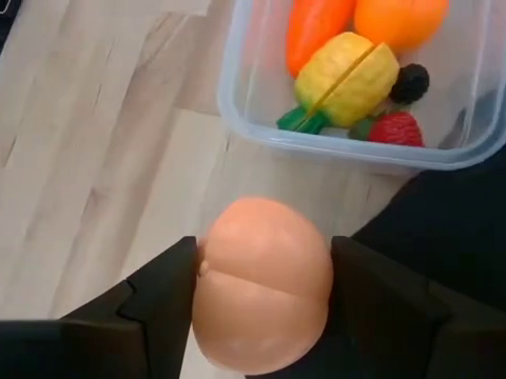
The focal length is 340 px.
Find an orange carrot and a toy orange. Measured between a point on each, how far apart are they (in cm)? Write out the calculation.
Orange carrot: pixel (320, 17), depth ≈ 20.7 cm
Toy orange: pixel (401, 22), depth ≈ 19.0 cm
Gap across the image ≈ 4.3 cm
Depth gap = 20.7 - 19.0 = 1.7 cm
Total distance = √(gap across the image² + depth gap²) = √(4.3² + 1.7²) = 4.6 cm
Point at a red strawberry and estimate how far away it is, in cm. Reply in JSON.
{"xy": [395, 131], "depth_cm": 19.3}
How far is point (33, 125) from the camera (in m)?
0.294
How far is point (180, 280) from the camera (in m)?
0.081
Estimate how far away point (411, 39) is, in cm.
19.7
